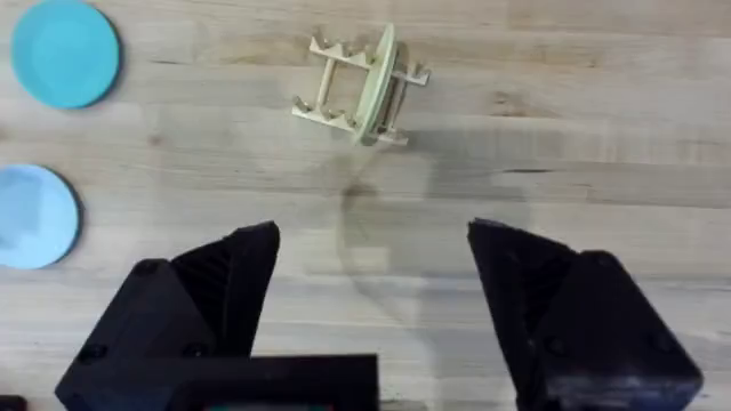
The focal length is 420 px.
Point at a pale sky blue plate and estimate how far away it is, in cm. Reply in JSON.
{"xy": [33, 215], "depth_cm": 45.6}
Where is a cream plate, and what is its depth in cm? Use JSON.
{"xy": [377, 79], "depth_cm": 33.6}
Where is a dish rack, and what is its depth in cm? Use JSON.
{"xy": [331, 93], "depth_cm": 44.9}
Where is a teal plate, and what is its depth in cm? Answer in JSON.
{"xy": [65, 51], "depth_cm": 44.5}
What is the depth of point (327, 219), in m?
0.459
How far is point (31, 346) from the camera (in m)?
0.471
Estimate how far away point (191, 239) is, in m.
0.461
